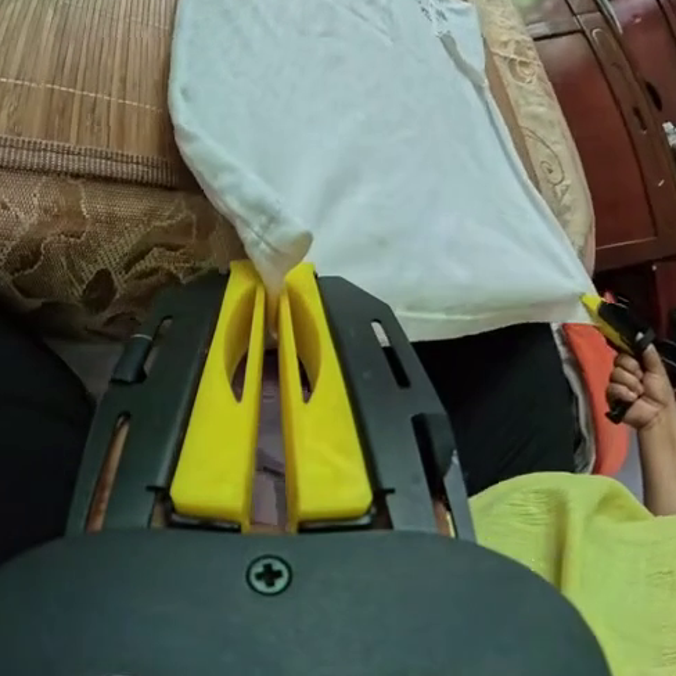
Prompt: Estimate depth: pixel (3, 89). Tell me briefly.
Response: The distance between the lens and pixel (3, 89) is 12.8 centimetres.

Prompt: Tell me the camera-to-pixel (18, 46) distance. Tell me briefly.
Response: Pixel (18, 46) lies at roughly 13.0 centimetres from the camera.

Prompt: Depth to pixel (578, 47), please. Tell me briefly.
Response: Pixel (578, 47) appears at a camera distance of 88.6 centimetres.

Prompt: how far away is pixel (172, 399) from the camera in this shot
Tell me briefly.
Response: The estimated depth of pixel (172, 399) from the camera is 7.6 centimetres.

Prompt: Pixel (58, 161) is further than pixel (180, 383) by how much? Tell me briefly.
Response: In this image, pixel (58, 161) is behind pixel (180, 383) by roughly 7.7 centimetres.

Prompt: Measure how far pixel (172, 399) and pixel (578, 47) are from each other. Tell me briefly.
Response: Going straight from pixel (172, 399) to pixel (578, 47) covers 144.3 centimetres.

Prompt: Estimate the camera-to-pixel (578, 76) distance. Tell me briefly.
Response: Seen from the camera, pixel (578, 76) lies at a depth of 90.7 centimetres.

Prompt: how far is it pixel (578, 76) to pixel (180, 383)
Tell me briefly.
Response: The Euclidean distance from pixel (578, 76) to pixel (180, 383) measures 137.6 centimetres.

